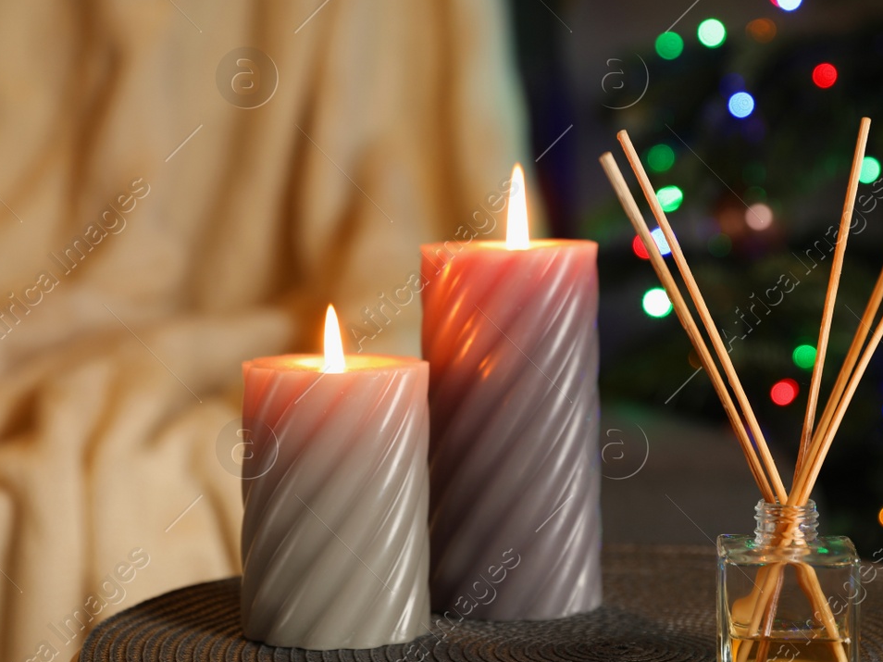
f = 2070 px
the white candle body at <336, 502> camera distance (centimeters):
81
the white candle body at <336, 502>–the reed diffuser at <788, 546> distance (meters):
0.17
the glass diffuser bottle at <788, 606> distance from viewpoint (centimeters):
76
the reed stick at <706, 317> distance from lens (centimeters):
78
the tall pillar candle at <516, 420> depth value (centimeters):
86
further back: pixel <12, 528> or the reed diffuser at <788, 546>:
pixel <12, 528>
